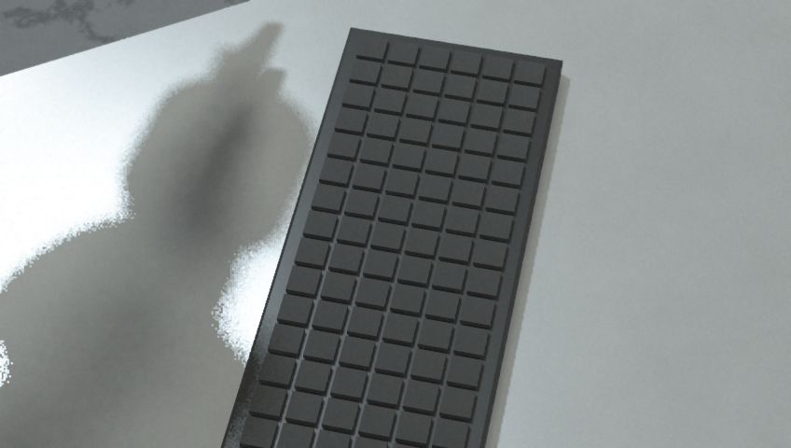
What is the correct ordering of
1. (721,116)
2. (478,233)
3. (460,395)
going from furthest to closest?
(721,116), (478,233), (460,395)

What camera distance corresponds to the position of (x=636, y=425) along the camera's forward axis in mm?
864

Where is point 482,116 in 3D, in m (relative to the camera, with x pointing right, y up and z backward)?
(0.050, 0.062, -0.965)

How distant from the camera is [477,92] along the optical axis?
979mm

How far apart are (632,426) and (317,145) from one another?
24.3cm

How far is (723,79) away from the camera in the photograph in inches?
39.49

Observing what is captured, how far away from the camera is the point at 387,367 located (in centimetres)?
86.5

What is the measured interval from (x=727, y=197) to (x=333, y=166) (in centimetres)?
22.4

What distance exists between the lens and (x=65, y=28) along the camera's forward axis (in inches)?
82.49

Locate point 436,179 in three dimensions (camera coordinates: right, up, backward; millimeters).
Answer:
(23, 25, -938)

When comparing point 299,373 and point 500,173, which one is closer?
point 299,373

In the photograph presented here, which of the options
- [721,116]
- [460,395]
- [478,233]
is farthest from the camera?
[721,116]

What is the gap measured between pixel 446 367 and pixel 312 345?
71 millimetres

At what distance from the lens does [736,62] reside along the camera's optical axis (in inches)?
39.82

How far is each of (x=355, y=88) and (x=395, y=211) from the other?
0.093 metres

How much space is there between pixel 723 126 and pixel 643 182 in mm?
65

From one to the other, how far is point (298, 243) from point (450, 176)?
0.314 feet

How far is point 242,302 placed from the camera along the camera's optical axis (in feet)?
2.984

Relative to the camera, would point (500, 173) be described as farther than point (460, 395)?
Yes

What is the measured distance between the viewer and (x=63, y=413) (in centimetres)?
86.9

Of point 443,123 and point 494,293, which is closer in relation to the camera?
point 494,293

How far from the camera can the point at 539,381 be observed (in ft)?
2.887

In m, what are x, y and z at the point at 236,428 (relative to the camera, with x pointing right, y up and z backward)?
(-0.081, -0.104, -0.848)
